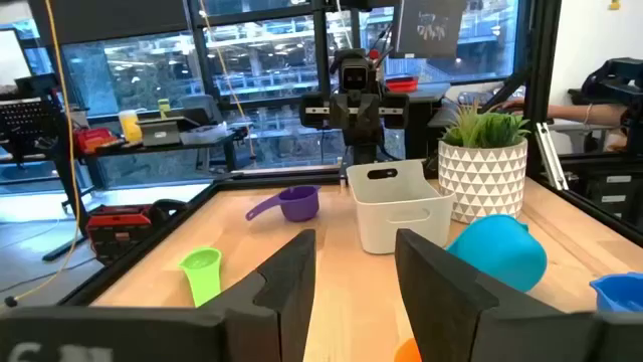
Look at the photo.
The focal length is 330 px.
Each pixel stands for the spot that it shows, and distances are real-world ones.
Distance (pixel 74,241, pixel 452,180)	3.03 m.
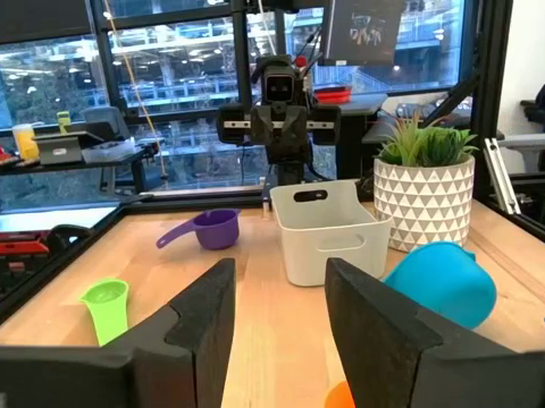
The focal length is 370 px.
Distance (pixel 242,356, pixel 382,139)	0.87 m.
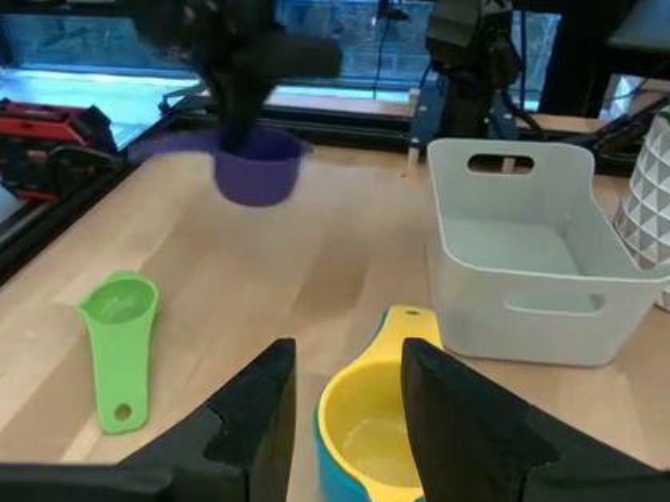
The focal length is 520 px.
Distance (pixel 223,80, pixel 632,406)	0.36 m.
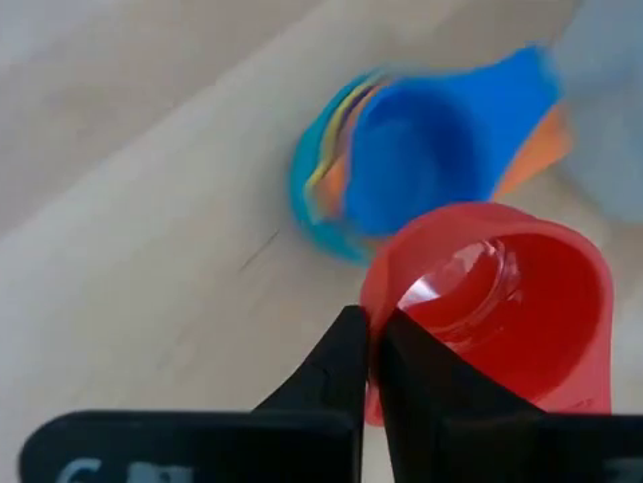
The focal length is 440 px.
Distance (pixel 343,227, pixel 496,365)	0.07 m.
